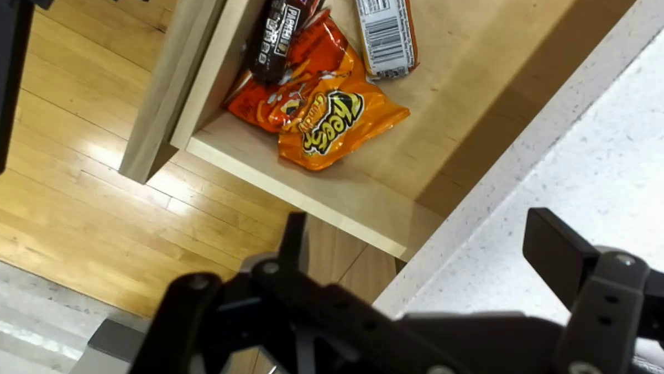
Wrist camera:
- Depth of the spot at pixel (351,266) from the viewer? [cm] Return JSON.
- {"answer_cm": 49.9}
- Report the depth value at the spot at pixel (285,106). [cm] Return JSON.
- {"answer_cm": 31.9}
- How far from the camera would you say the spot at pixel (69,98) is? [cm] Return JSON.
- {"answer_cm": 121.0}
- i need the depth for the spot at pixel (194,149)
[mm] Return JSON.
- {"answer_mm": 303}
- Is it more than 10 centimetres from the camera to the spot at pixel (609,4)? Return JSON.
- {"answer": true}
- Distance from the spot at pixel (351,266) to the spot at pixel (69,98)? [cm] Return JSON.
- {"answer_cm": 112.6}
